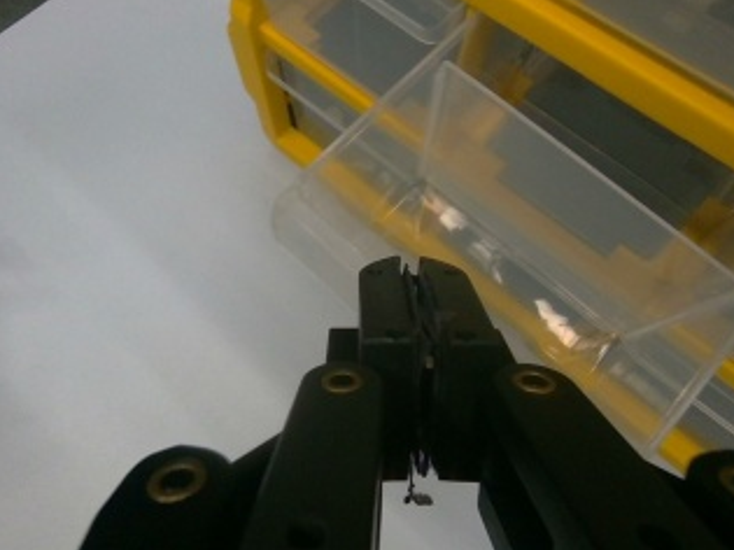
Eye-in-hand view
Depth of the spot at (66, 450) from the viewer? That's 310 mm.
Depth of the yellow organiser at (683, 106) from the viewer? That's 140 mm.
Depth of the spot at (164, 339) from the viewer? That's 334 mm.
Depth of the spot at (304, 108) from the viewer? That's 321 mm.
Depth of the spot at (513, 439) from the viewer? That's 64 mm.
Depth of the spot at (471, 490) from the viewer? That's 305 mm.
